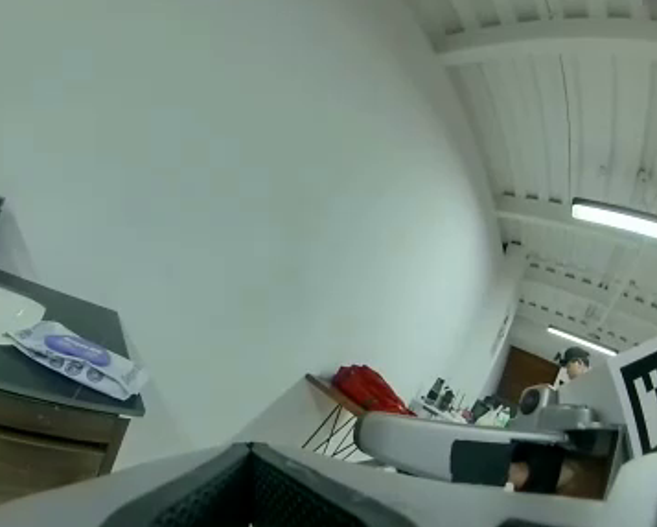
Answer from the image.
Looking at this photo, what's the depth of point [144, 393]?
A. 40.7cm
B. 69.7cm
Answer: B.
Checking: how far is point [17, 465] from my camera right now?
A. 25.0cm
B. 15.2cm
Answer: B.
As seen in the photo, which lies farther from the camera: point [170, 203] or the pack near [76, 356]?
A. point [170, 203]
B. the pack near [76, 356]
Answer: A.
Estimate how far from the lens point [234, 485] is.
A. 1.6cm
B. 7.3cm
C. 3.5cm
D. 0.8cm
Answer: B.
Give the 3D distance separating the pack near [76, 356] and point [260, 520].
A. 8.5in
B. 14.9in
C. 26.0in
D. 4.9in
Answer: B.
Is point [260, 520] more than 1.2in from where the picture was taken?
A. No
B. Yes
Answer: B.
